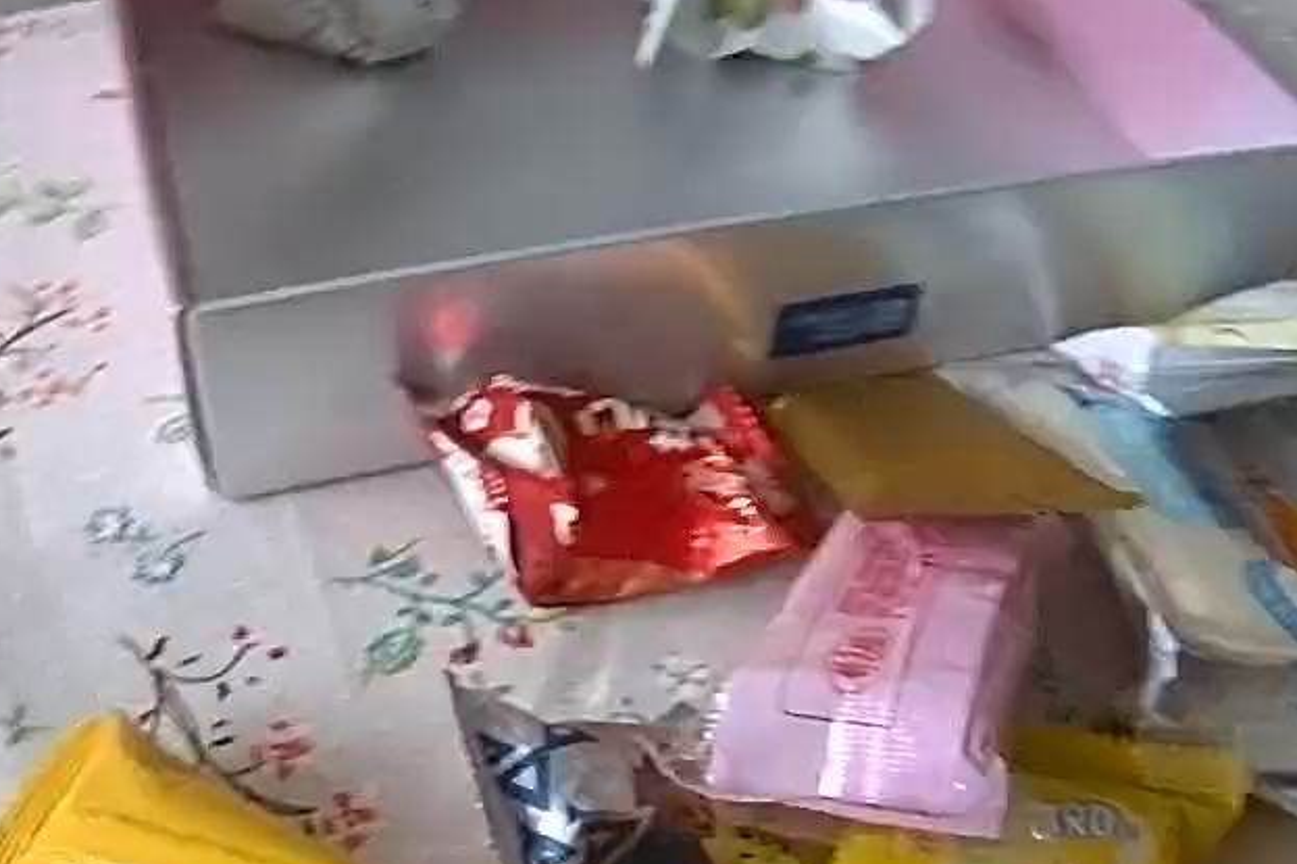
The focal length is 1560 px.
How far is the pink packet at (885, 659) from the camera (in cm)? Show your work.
Real span ≈ 3.6 cm
Edge pixels: (765, 636), (1019, 686)
Span in the image = √((1019 − 765)² + (686 − 636)²) = 259 px
Depth = focal length × real span / span in the image = 1560 × 3.6 / 259 = 21.7 cm
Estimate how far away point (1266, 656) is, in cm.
21.6
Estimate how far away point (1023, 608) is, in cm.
21.7
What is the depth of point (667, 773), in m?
0.220
